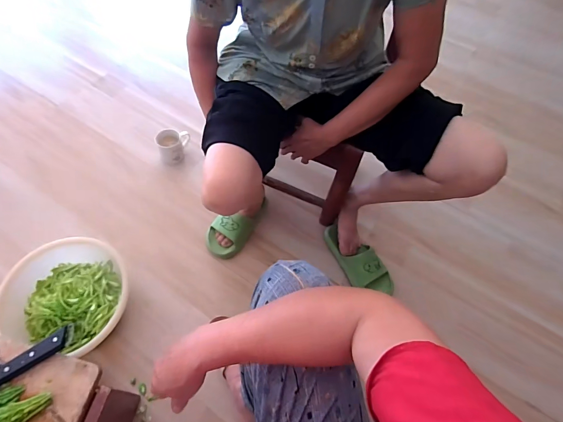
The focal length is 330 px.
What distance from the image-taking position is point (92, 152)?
1045 mm

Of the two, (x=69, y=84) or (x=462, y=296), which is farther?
(x=69, y=84)

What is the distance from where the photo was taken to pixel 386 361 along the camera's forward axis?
0.30 metres

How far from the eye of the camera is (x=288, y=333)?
37.6cm

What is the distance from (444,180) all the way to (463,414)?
21.73 inches

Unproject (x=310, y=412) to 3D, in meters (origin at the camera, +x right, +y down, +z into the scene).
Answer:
(0.035, 0.254, 0.419)

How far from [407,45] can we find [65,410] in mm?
855

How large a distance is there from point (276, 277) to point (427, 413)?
25.2 cm

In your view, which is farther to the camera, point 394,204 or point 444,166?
point 394,204

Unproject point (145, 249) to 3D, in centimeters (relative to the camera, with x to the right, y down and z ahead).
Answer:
(-37.6, 10.5, 87.4)

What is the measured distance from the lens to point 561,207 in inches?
47.02

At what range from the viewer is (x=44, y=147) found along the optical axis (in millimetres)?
1041

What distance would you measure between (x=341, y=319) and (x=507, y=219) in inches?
44.03

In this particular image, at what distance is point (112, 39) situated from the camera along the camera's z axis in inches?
57.60

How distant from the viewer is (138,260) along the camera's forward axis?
0.85m

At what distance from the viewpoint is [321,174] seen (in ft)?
3.76

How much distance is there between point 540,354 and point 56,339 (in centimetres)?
110.5

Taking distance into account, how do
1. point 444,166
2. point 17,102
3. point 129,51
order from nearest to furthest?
point 444,166
point 17,102
point 129,51

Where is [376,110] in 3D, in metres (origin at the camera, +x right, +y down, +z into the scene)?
(0.194, -0.208, 0.701)

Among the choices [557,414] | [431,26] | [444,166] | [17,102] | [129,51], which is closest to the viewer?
[431,26]

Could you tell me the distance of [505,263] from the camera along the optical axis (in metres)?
1.03

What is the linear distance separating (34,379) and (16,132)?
91.9 centimetres

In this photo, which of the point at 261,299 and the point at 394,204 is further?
the point at 394,204
